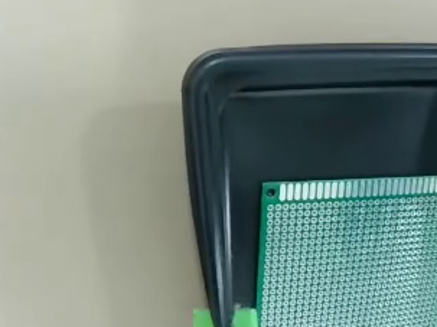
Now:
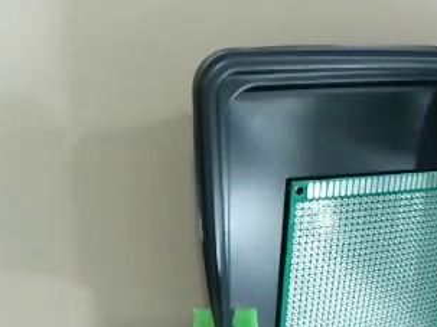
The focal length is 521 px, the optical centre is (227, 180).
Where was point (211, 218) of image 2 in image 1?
moved
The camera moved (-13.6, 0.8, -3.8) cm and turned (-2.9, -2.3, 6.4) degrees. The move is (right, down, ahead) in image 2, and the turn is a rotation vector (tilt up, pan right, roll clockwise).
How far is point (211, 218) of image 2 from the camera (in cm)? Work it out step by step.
Same point in image 1: it moved, so can't triangulate
Depth ≈ 12.0 cm
